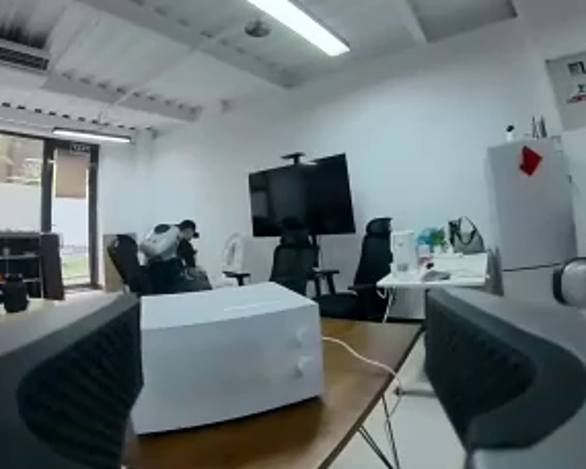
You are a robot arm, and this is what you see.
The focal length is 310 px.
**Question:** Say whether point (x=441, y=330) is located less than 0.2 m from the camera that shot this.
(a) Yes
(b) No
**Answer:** (a) Yes

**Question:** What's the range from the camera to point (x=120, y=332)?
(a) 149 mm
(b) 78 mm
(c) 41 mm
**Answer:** (b) 78 mm

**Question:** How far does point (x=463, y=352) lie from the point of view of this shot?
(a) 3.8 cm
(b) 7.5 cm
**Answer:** (b) 7.5 cm

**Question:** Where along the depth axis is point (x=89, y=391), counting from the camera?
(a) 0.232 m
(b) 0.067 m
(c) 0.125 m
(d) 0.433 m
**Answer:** (b) 0.067 m

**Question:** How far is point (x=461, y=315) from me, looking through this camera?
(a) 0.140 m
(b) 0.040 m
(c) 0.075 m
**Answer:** (c) 0.075 m

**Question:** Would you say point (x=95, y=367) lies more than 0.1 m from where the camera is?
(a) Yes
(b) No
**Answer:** (b) No

